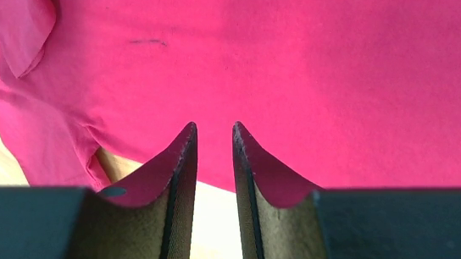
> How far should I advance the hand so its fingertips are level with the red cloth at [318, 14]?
8.0 cm
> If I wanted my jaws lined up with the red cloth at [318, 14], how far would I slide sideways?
Right: 6.2 cm
